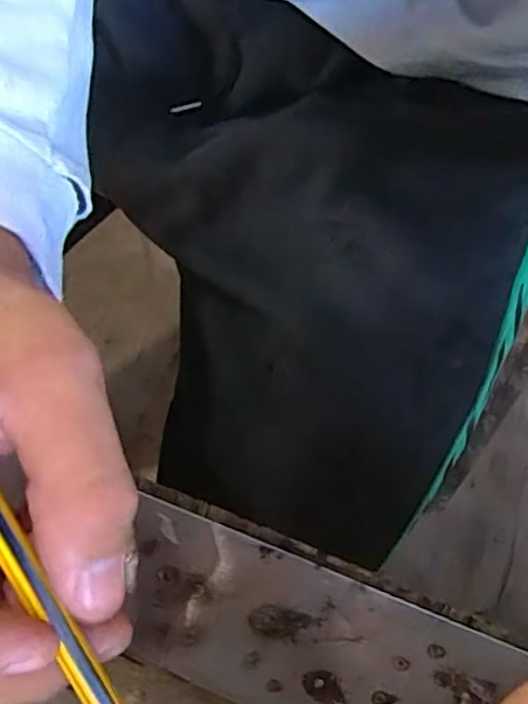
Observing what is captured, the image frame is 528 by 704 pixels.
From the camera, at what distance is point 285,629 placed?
18.5 centimetres

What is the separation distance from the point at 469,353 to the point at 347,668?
207 mm

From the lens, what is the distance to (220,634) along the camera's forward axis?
18.5 cm

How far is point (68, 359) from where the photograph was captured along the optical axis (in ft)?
0.497

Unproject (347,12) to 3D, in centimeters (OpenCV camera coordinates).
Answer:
(4.2, -16.8, 35.6)

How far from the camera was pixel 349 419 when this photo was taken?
0.339 m

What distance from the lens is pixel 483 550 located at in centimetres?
97.5

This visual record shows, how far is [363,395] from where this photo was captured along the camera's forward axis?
0.338 m

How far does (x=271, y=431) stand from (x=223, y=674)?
17.5 cm

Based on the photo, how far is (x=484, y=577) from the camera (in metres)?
0.946

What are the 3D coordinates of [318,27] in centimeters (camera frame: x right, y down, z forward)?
(2.8, -16.6, 36.8)

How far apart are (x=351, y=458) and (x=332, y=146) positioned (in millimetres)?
161

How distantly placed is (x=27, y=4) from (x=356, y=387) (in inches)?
8.50

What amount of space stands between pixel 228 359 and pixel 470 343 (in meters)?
0.134

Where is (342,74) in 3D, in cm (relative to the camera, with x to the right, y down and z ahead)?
(4.2, -14.6, 37.4)

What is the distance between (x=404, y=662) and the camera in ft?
0.588

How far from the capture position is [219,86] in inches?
15.88
